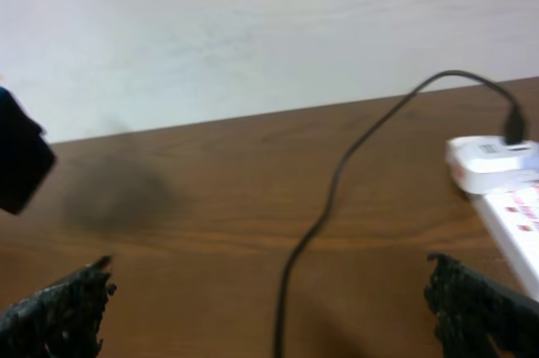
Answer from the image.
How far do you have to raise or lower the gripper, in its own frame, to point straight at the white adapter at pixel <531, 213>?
0.067 metres down

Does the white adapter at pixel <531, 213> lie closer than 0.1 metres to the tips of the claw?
no

